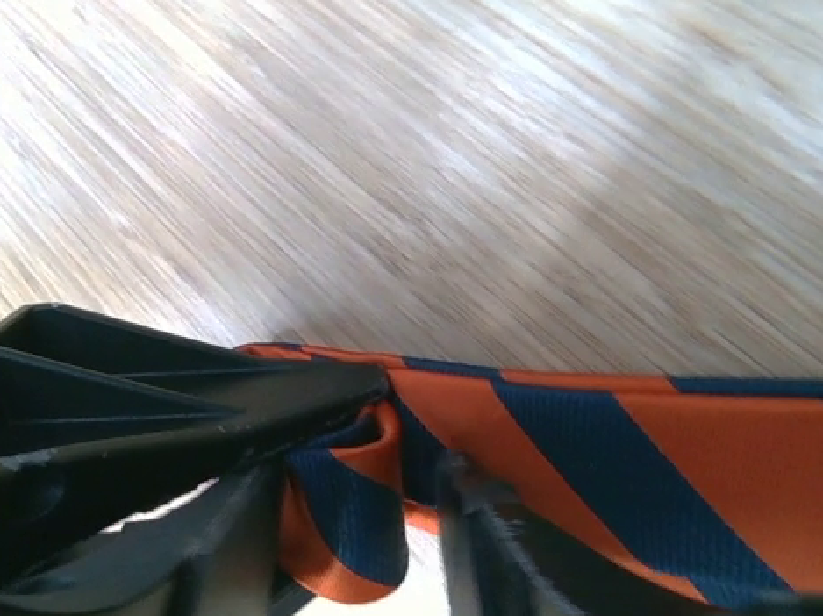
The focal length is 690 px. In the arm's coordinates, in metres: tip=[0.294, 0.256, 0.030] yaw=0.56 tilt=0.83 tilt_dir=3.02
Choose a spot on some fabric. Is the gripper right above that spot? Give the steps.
Fabric: at (730, 492)
Spot straight below the gripper: (387, 444)
Error right in the image: about 0.070 m
Error up in the image: about 0.013 m, ignoring height (the point only appears below the landing spot because of the viewpoint)
Image right, in the arm's axes = (cos(yaw), sin(yaw)) = (cos(0.56), sin(0.56)) = (0.847, 0.531)
Image up, in the arm's axes = (-sin(yaw), cos(yaw)) = (-0.531, 0.847)
Move = error right * image right + error up * image up = 0.070 * (0.847, 0.531) + 0.013 * (-0.531, 0.847) = (0.052, 0.048) m
Goal = tip + move = (0.294, 0.256) + (0.052, 0.048) = (0.346, 0.304) m
Length of the move = sqrt(0.052^2 + 0.048^2) = 0.071 m
Lined up (within 0.02 m)? 0.071 >= 0.02, so no
